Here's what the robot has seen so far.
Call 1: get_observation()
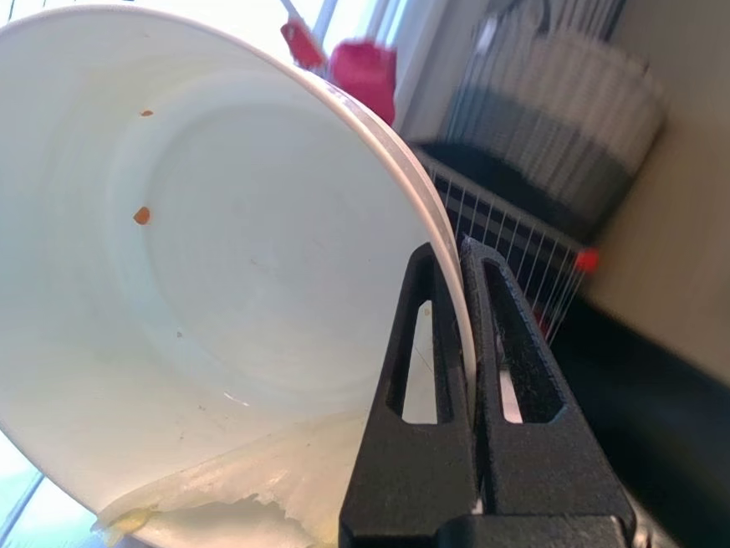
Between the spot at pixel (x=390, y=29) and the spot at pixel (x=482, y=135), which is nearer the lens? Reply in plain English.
Between the spot at pixel (x=482, y=135) and the spot at pixel (x=390, y=29), the one closer to the camera is the spot at pixel (x=482, y=135).
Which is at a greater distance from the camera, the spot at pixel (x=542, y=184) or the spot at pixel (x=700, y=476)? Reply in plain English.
From the camera's viewpoint, the farther of the spot at pixel (x=542, y=184) and the spot at pixel (x=700, y=476) is the spot at pixel (x=542, y=184).
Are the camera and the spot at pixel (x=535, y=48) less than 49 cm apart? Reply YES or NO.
NO.
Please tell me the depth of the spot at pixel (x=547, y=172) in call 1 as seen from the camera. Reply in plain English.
The z-distance from the camera to the spot at pixel (x=547, y=172) in call 1 is 92.3 cm.
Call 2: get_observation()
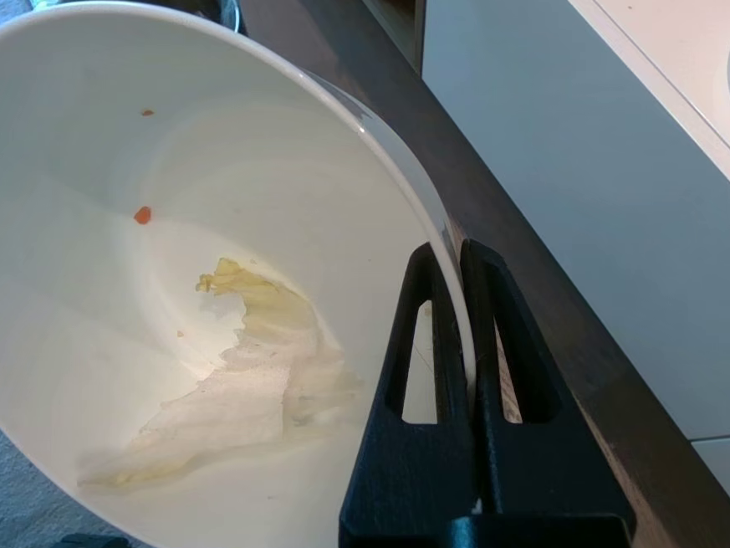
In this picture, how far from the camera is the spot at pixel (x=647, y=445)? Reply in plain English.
Along the camera's viewing axis, the spot at pixel (x=647, y=445) is 66.2 cm out.
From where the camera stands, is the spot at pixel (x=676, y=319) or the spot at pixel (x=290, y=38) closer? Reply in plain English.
Comparing how far the spot at pixel (x=676, y=319) and the spot at pixel (x=290, y=38) are from the camera, the nearer is the spot at pixel (x=676, y=319).
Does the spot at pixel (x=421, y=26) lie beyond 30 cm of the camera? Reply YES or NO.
YES.
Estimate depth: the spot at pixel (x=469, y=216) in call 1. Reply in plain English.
The spot at pixel (x=469, y=216) in call 1 sits 95.0 cm from the camera.
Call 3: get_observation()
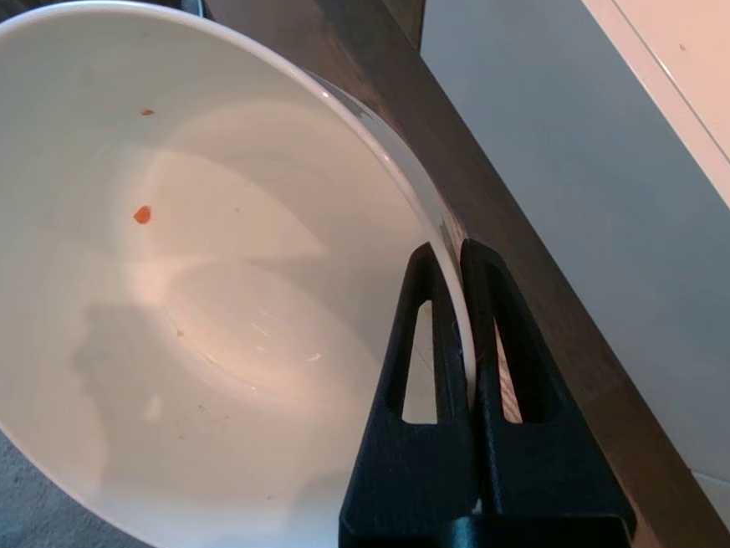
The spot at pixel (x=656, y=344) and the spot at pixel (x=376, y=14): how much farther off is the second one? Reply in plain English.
The distance from the camera to the spot at pixel (x=376, y=14) minus the distance to the spot at pixel (x=656, y=344) comes out to 30.4 cm.
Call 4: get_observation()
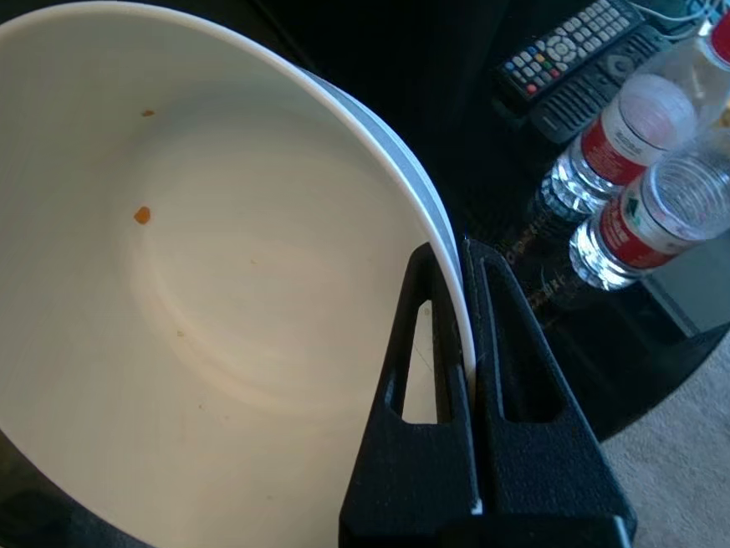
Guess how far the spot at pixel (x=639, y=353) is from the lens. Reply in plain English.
In camera coordinates, the spot at pixel (x=639, y=353) has a depth of 42.9 cm.
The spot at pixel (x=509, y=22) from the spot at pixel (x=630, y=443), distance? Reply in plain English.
Taking depth into account, the spot at pixel (x=509, y=22) and the spot at pixel (x=630, y=443) are 70.0 cm apart.
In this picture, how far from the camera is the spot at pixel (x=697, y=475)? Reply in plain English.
The spot at pixel (x=697, y=475) appears at a camera distance of 84.8 cm.
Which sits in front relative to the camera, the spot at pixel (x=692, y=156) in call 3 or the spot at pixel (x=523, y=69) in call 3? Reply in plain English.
Weighing the spot at pixel (x=692, y=156) in call 3 against the spot at pixel (x=523, y=69) in call 3 for camera distance, the nearer is the spot at pixel (x=692, y=156) in call 3.
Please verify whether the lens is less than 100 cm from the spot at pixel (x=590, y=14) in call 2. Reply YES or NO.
YES.
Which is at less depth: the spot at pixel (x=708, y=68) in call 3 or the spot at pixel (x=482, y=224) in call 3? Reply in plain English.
In the comparison between the spot at pixel (x=708, y=68) in call 3 and the spot at pixel (x=482, y=224) in call 3, the closer to the camera is the spot at pixel (x=708, y=68) in call 3.
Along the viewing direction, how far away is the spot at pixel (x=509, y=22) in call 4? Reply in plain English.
In camera coordinates, the spot at pixel (x=509, y=22) in call 4 has a depth of 53.5 cm.
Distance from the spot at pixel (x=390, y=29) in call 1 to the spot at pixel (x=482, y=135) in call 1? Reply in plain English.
The vector from the spot at pixel (x=482, y=135) in call 1 to the spot at pixel (x=390, y=29) in call 1 has a length of 50.2 cm.
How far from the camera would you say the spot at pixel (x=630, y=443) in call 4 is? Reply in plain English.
The distance between the lens and the spot at pixel (x=630, y=443) in call 4 is 86.7 cm.
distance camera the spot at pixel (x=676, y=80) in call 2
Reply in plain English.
The distance from the camera to the spot at pixel (x=676, y=80) in call 2 comes out to 37.6 cm.
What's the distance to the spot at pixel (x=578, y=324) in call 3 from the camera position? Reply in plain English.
From where the picture was taken, the spot at pixel (x=578, y=324) in call 3 is about 68.8 cm away.
